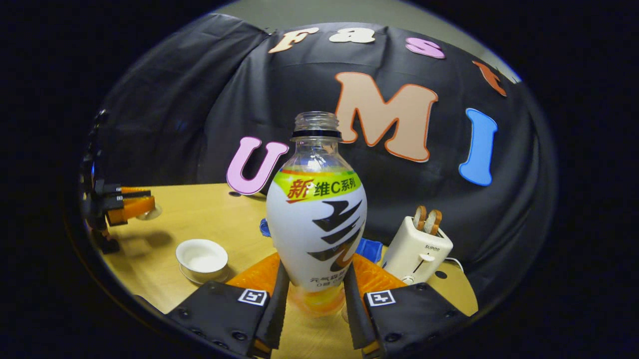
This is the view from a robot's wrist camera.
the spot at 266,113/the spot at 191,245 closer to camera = the spot at 191,245
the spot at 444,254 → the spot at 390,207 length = 12.8 in
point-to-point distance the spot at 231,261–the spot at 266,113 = 30.7 in
